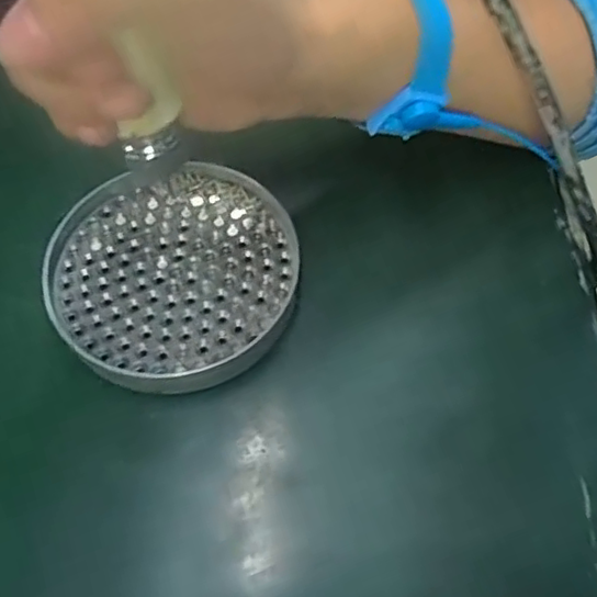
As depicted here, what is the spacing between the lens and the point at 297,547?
30.0cm

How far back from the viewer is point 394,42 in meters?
0.268

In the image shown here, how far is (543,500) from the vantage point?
282 millimetres

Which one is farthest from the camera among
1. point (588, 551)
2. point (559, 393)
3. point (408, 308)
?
point (408, 308)

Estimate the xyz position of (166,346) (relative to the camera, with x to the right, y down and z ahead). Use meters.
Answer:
(-0.059, 0.021, 0.297)

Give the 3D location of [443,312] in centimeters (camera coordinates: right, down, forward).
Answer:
(7.1, 0.7, 32.6)

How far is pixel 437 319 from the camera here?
0.325m

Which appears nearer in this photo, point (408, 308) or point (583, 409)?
point (583, 409)

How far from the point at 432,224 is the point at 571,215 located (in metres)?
0.072

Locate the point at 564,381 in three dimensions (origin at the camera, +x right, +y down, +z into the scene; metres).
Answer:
(0.119, 0.037, 0.299)

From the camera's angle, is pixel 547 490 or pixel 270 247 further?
pixel 270 247

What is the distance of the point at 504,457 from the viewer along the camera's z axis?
29.4 cm

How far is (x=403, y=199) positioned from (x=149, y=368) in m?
0.158

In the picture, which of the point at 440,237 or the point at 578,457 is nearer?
the point at 578,457

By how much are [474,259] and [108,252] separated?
182mm

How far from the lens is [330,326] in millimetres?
326

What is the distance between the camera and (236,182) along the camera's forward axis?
334 millimetres

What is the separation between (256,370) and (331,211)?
0.312 feet

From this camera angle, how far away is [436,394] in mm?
307

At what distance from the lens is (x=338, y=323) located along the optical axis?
327mm

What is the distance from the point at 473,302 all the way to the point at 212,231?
13.3cm

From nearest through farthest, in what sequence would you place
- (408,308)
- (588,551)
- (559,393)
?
(588,551) → (559,393) → (408,308)

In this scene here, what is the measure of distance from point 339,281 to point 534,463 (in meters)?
0.122
